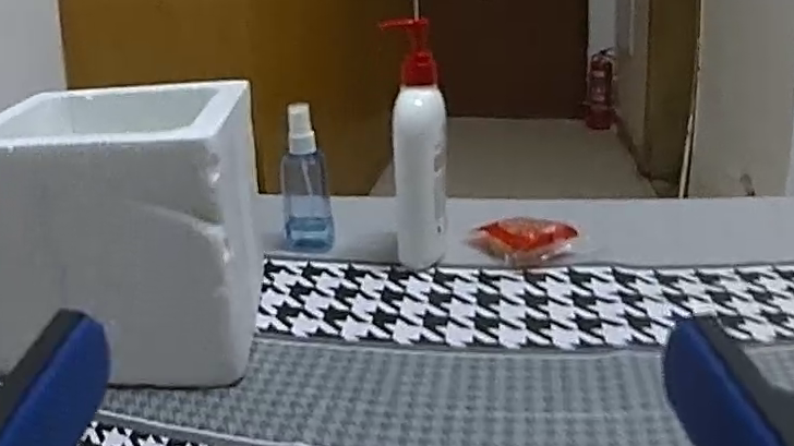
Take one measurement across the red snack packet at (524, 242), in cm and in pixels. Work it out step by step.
Physical size ≈ 8.6 cm
Edges: (474, 242), (573, 242)
Size in the image = 573 - 474 = 99 px
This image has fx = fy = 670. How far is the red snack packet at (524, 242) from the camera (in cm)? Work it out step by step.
Depth = focal length × physical size / size in the image = 670 × 8.6 / 99 = 58.2 cm
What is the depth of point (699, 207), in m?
0.624
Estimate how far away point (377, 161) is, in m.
3.055
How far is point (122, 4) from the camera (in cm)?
164.6
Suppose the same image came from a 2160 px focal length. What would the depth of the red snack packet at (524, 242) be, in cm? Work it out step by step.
Depth = focal length × physical size / size in the image = 2160 × 8.6 / 99 = 187.6 cm
